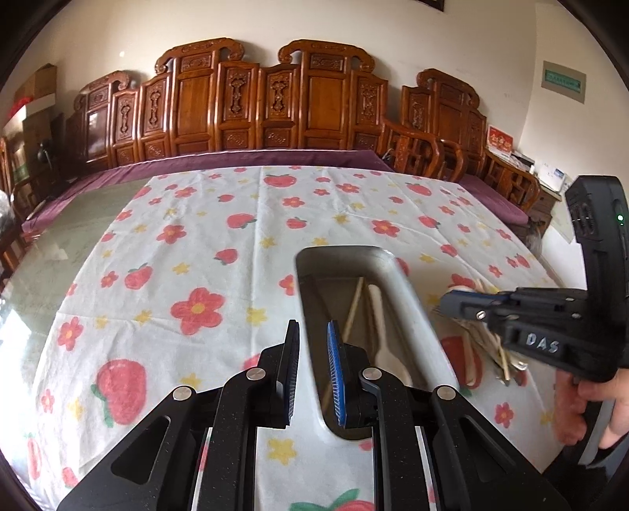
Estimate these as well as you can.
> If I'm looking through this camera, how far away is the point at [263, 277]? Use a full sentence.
Along the camera's viewing axis, the point at [263, 277] is 31.1 cm out.
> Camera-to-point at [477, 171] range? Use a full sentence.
Along the camera's viewing axis, the point at [477, 171] is 130.4 cm out.
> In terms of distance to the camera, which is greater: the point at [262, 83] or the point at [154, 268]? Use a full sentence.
As for the point at [262, 83] and the point at [154, 268], the farther away is the point at [262, 83].
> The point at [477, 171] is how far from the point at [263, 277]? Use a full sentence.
Measured point to point, the point at [263, 277] and the point at [477, 171] are 170.0 cm apart.
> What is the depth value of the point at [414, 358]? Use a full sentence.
Measured from the camera, the point at [414, 358] is 23.5 cm away.
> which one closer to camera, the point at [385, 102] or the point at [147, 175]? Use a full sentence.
Looking at the point at [385, 102] and the point at [147, 175], the camera sits closer to the point at [147, 175].
